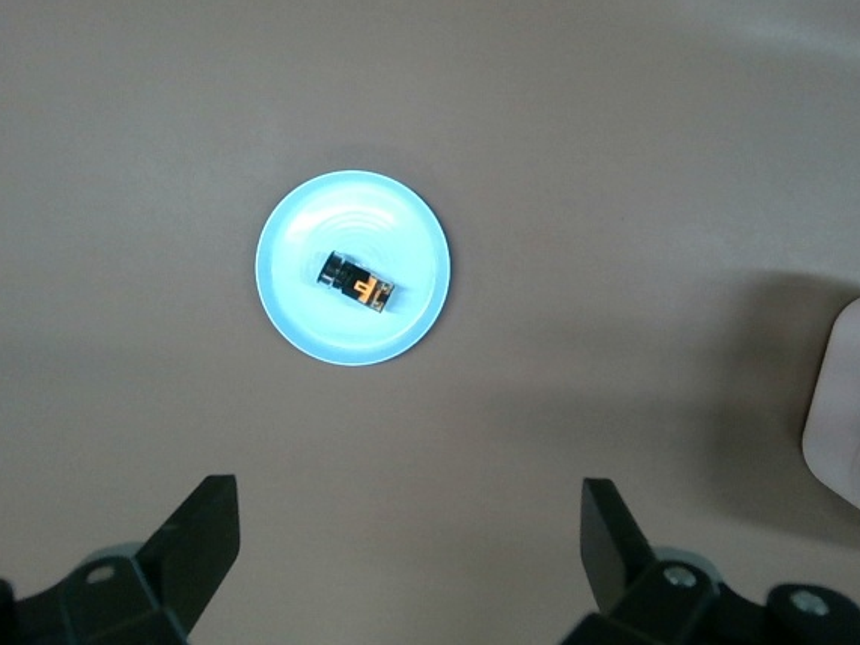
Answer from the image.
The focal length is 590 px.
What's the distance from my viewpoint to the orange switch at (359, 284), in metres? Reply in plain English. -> From the viewpoint of this photo, the orange switch at (359, 284) is 0.54 metres away.
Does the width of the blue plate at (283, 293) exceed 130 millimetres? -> Yes.
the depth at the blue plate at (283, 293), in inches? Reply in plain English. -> The camera is separated from the blue plate at (283, 293) by 23 inches.
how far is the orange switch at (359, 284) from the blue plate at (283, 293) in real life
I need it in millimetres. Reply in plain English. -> distance from the blue plate at (283, 293) to the orange switch at (359, 284) is roughly 88 millimetres
